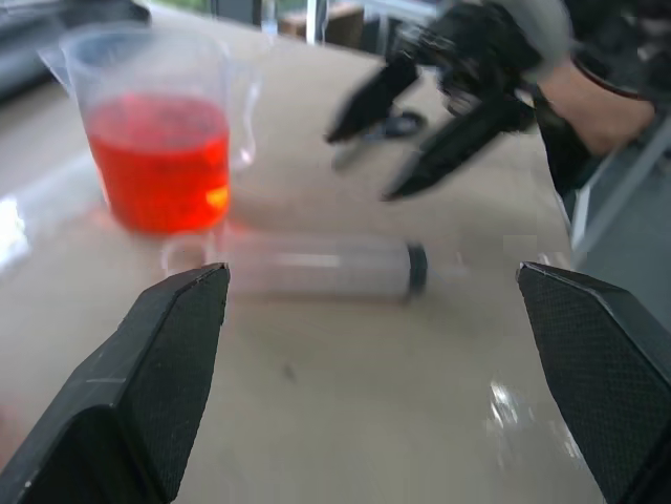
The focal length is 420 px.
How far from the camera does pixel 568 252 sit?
33.6 centimetres

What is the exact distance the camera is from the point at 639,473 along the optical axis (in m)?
0.061

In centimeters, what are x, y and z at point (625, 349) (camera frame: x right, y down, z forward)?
(4.4, 1.4, 6.3)

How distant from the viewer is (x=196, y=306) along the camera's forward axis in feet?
0.264

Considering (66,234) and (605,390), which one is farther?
(66,234)

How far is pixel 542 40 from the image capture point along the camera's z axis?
0.200 meters

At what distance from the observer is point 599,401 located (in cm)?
7.1

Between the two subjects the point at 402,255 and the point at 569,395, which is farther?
the point at 402,255

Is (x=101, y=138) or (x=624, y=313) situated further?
(x=101, y=138)

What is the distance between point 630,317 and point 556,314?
0.019 metres

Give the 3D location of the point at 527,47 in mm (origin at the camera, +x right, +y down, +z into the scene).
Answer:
(92, -103, 202)

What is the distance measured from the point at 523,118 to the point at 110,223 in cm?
25.8

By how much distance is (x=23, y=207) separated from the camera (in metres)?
0.268

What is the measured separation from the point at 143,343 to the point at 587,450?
0.078m

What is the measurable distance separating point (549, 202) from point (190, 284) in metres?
0.388

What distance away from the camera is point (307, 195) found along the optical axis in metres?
0.324

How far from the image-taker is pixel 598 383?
2.77 inches
